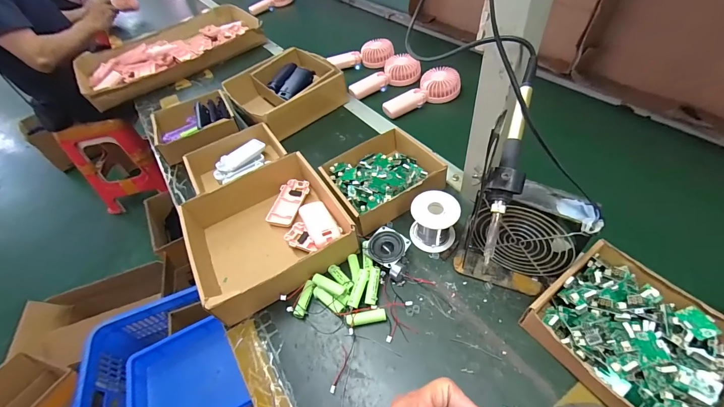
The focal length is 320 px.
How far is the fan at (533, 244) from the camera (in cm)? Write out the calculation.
Endpoints: (476, 197), (594, 235)
True size ≈ 15.3 cm
Size in the image = √((594 - 476)² + (235 - 197)²) = 124 px
Distance = focal length × true size / size in the image = 320 × 15.3 / 124 = 39.5 cm
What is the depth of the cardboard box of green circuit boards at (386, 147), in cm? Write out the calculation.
Endpoints: (340, 203), (430, 150)
True size ≈ 17.5 cm
Size in the image = √((430 - 340)² + (203 - 150)²) = 104 px
Distance = focal length × true size / size in the image = 320 × 17.5 / 104 = 53.8 cm
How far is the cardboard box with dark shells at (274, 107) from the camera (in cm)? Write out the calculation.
Endpoints: (246, 114), (333, 65)
True size ≈ 23.0 cm
Size in the image = √((333 - 246)² + (114 - 65)²) = 100 px
Distance = focal length × true size / size in the image = 320 × 23.0 / 100 = 73.6 cm
